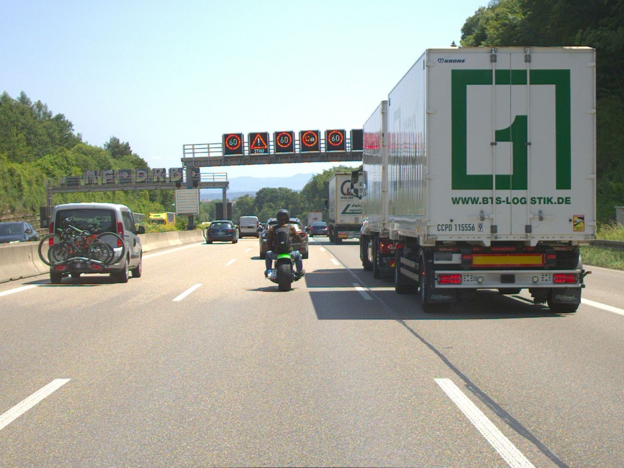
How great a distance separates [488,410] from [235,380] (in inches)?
109

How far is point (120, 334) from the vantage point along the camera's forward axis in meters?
17.0

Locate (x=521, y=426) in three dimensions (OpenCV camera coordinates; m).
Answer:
(1.53, 1.39, 9.79)

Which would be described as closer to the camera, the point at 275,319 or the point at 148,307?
the point at 275,319

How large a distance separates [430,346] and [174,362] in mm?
3359

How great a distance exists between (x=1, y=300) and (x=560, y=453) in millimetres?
16909

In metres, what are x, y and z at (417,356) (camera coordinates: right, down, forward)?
(1.15, 1.32, 14.56)

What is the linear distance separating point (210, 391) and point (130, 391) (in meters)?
0.70

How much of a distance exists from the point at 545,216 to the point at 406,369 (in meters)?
6.77

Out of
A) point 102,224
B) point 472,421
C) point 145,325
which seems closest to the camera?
point 472,421

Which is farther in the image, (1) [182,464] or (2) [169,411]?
(2) [169,411]

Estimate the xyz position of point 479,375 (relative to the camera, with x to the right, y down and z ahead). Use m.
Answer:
(1.60, 1.35, 12.86)

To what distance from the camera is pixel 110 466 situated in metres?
8.15

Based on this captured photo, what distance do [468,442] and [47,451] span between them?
2.82 metres

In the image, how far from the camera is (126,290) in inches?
1071

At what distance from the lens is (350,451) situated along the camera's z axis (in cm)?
863

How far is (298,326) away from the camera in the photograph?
60.6 ft

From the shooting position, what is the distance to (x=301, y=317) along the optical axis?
2017 centimetres

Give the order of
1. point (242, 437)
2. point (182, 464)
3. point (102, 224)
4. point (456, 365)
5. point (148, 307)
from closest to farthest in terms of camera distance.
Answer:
point (182, 464)
point (242, 437)
point (456, 365)
point (148, 307)
point (102, 224)

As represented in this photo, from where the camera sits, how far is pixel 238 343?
1592 centimetres

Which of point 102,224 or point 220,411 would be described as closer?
point 220,411

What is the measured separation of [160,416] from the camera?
33.2 ft

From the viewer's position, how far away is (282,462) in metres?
8.26
